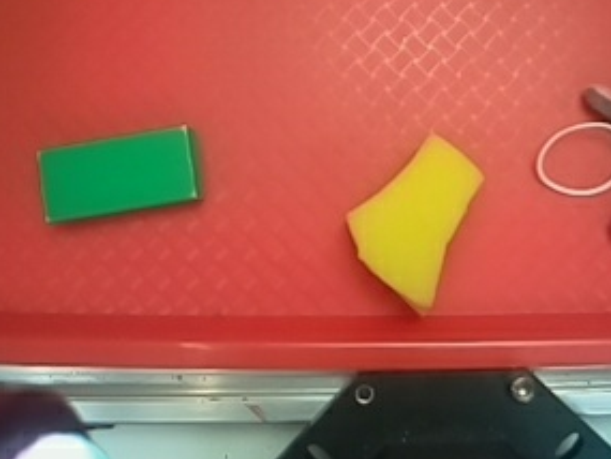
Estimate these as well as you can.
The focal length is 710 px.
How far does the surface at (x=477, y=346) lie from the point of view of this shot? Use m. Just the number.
0.269
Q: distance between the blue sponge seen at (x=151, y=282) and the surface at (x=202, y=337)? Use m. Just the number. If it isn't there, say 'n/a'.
n/a
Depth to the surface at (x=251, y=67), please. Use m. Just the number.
0.291
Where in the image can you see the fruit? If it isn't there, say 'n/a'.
n/a
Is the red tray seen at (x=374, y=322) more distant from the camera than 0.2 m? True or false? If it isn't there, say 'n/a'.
True
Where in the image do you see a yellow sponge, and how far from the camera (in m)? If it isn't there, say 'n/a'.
(x=419, y=219), 0.258 m
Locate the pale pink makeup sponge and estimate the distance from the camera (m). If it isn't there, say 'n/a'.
n/a
